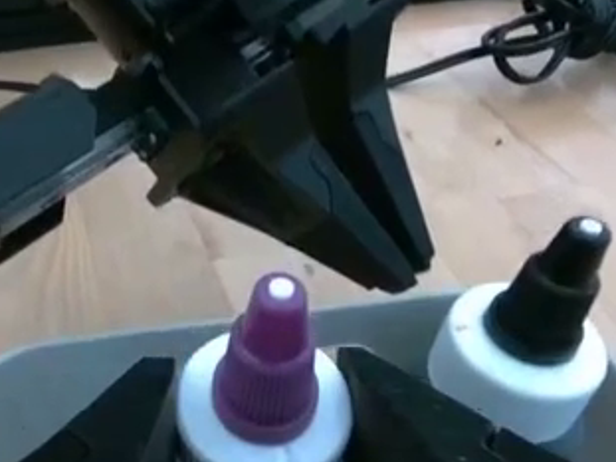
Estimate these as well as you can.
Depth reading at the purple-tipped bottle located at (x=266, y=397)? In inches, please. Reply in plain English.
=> I'd estimate 3.4 inches.
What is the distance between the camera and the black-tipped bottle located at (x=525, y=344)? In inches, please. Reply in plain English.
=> The black-tipped bottle located at (x=525, y=344) sits about 4.5 inches away.
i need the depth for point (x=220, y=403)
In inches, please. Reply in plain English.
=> The camera is 3.6 inches from point (x=220, y=403).
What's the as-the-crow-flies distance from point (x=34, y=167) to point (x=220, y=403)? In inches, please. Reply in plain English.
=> About 2.7 inches, straight-line.
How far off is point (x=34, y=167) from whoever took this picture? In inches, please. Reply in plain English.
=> I'd say 5.0 inches.
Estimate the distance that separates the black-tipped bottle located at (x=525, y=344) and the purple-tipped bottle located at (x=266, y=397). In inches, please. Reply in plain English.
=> It's about 2.0 inches.
